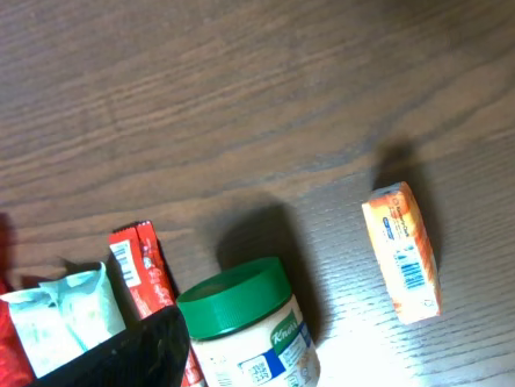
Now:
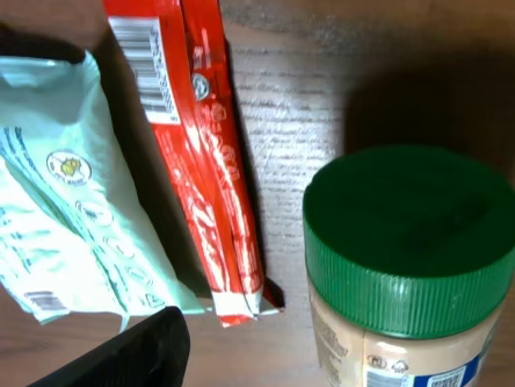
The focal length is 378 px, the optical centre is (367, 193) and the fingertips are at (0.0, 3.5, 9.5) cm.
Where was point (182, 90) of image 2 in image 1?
[139, 266]
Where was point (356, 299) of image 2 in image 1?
[202, 322]
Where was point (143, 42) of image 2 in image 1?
[122, 250]
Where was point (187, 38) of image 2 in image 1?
[140, 244]
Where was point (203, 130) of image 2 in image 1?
[151, 283]
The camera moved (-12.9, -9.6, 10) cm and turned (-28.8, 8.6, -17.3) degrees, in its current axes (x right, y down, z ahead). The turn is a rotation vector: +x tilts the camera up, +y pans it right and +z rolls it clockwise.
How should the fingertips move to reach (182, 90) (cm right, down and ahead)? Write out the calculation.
In image 1: (139, 266)
Lens distortion: small
With the camera's turn undone = (139, 266) rotated by (28.8, -8.6, 17.3) degrees = (46, -28)
Shift in x = 46 - 182 = -136 px
Pixels from centre = 46 - 367 = -321 px
Depth = (focal length · move right - pixels from centre · move ahead) / shift = (378 · (-12.9) - (-321) · 10) / (-136) = (-4876.2 - (-3210)) / (-136) = -1666.2 / (-136) = 12.3 cm
Right of the camera = (x - centre x) · depth / focal length = (182 - 367) · 12.3 / 378 = -6.0 cm
Down from the camera = (y - centre y) · depth / focal length = (90 - 193) · 12.3 / 378 = -3.4 cm
Offset = (right, down, depth) - fingertips = (-6.0, -3.4, 12.3) - (0.0, 3.5, 9.5) = (-6.0, -6.9, 2.8) cm
Is that point where the fingertips would close? no
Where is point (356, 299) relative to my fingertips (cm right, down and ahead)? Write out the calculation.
In image 1: (202, 322)
Lens distortion: small
With the camera's turn undone = (202, 322) rotated by (28.8, -8.6, 17.3) degrees = (127, 63)
Shift in y = 63 - 299 = -236 px
Pixels from centre = 63 - 193 = -130 px
Depth = (focal length · move down - pixels from centre · move ahead) / shift = (378 · (-9.6) - (-130) · 10) / (-236) = (-3628.8 - (-1300)) / (-236) = -2328.8 / (-236) = 9.9 cm
Right of the camera = (x - centre x) · depth / focal length = (356 - 367) · 9.9 / 378 = -0.3 cm
Down from the camera = (y - centre y) · depth / focal length = (299 - 193) · 9.9 / 378 = 2.8 cm
Offset = (right, down, depth) - fingertips = (-0.3, 2.8, 9.9) - (0.0, 3.5, 9.5) = (-0.3, -0.7, 0.4) cm
Is that point where the fingertips would close? maybe
